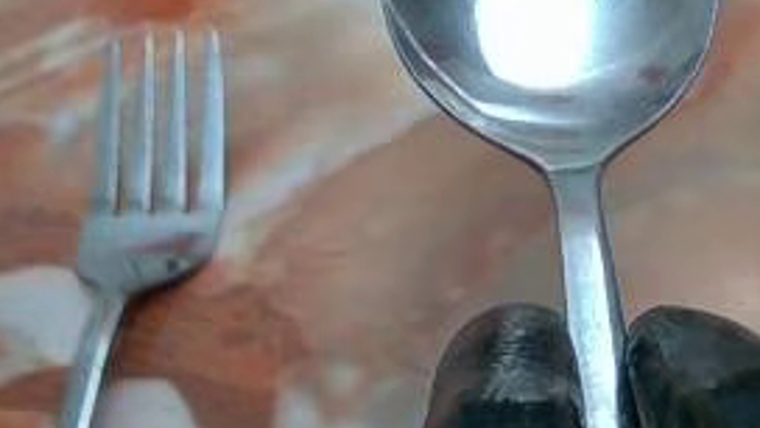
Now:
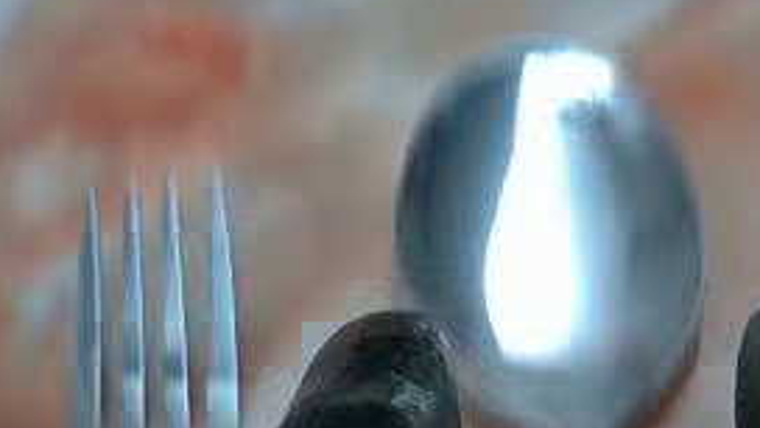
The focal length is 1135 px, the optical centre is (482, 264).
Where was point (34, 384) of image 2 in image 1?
[62, 180]
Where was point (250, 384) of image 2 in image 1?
[233, 179]
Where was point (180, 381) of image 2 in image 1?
[178, 178]
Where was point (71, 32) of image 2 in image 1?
out of view
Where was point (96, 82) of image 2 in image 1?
out of view
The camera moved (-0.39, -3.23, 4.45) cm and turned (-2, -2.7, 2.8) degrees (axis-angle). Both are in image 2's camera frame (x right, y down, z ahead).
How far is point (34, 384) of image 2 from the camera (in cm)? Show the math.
Same point in image 1: (62, 180)
Lens distortion: small
With the camera's turn undone = (62, 180) rotated by (2, 2.7, -2.8) degrees = (116, 161)
Parallax in y = 161 - 384 = -223 px
Pixels from centre = 161 - 264 = -103 px
Depth = (focal length × move down - pixels from centre × move ahead) / parallax = (1135 × (-3.23) - (-103) × 4.45) / (-223) = (-3666.05 - (-458.35)) / (-223) = -3207.7 / (-223) = 14.4 cm
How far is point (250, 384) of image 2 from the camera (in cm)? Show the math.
Same point in image 1: (233, 179)
Lens distortion: small
With the camera's turn undone = (233, 179) rotated by (2, 2.7, -2.8) degrees = (283, 151)
Parallax in y = 151 - 384 = -233 px
Pixels from centre = 151 - 264 = -113 px
Depth = (focal length × move down - pixels from centre × move ahead) / parallax = (1135 × (-3.23) - (-113) × 4.45) / (-233) = (-3666.05 - (-502.85)) / (-233) = -3163.2 / (-233) = 13.6 cm
